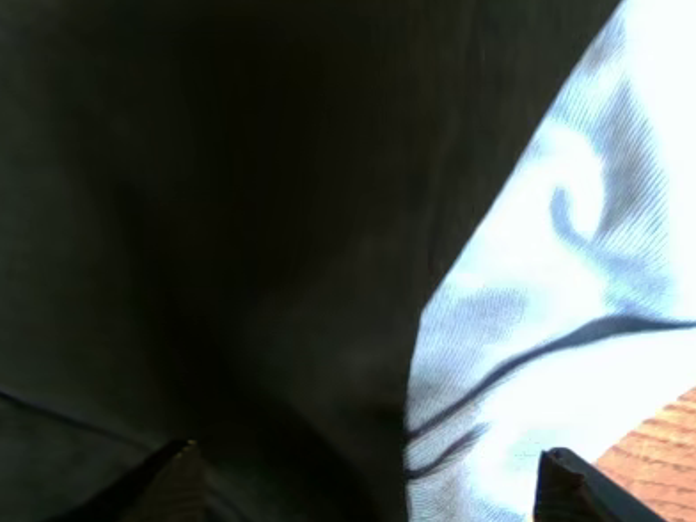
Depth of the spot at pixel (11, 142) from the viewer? Somewhere near 4.5 inches.
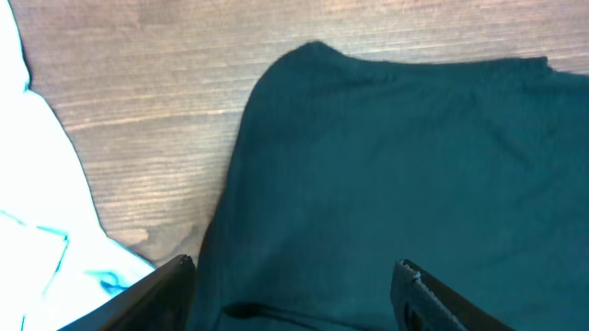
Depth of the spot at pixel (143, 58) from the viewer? Somewhere near 10.0 inches.
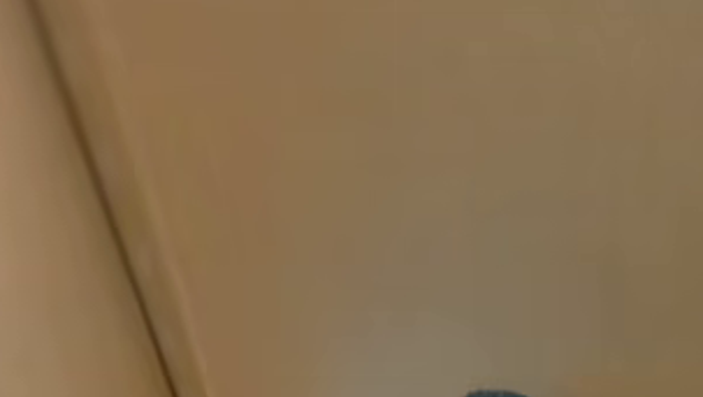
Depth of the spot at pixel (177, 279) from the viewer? Somewhere near 30.6 inches.
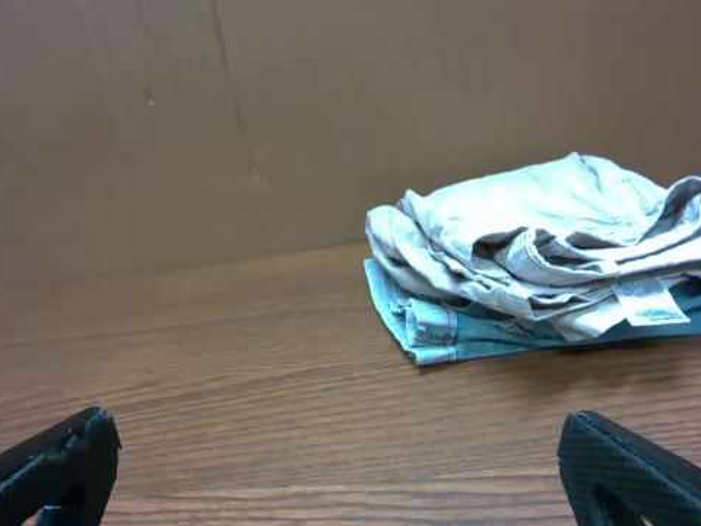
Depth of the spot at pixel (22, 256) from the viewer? Somewhere near 25.6 inches.
